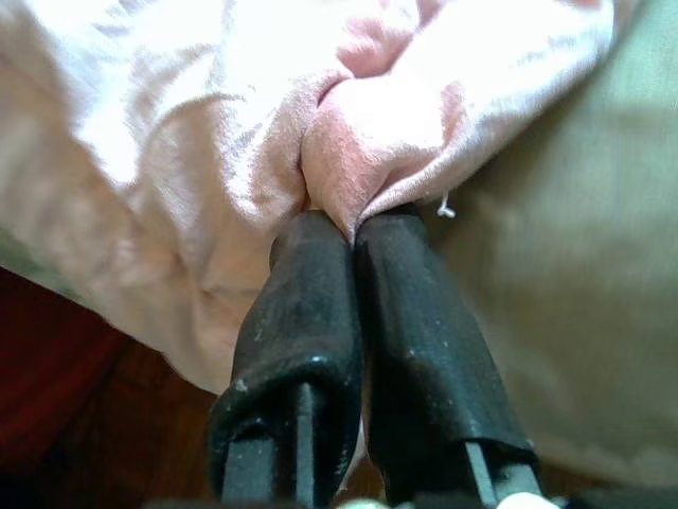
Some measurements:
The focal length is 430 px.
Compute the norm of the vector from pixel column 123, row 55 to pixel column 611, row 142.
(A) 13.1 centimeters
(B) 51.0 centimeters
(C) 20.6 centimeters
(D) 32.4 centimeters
A
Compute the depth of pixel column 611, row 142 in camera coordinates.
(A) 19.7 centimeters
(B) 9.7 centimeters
B
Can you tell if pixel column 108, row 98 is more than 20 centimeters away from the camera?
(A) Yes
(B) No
B
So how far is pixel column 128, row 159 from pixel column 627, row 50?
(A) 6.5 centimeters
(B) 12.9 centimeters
B
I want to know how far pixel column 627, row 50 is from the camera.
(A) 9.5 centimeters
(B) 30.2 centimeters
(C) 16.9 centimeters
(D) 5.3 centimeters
A
